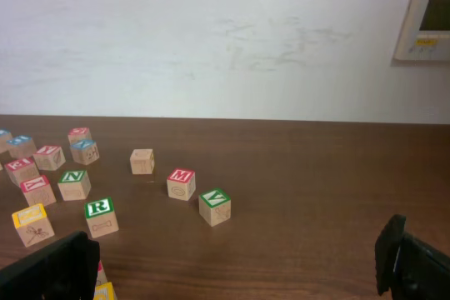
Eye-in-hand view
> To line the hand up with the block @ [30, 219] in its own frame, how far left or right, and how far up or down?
21.9 centimeters to the left and 12.6 centimeters down
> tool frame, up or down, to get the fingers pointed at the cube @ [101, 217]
Down
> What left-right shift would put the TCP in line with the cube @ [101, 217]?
14.2 centimeters to the left
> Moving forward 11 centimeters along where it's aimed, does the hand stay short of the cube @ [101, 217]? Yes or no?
Yes
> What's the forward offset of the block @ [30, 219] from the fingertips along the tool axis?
16.8 centimeters
